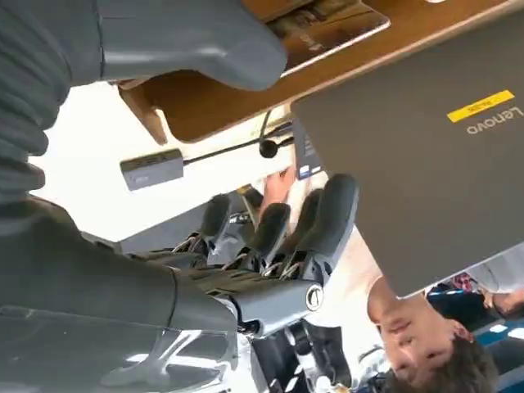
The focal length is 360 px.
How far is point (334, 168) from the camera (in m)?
0.363
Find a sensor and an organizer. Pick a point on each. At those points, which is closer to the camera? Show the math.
Sensor: at (151, 169), depth ≈ 41.9 cm
Organizer: at (210, 101), depth ≈ 16.6 cm
Comparison: 16.6 < 41.9
Answer: organizer
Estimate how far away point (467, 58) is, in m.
0.402
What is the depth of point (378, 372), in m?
1.961
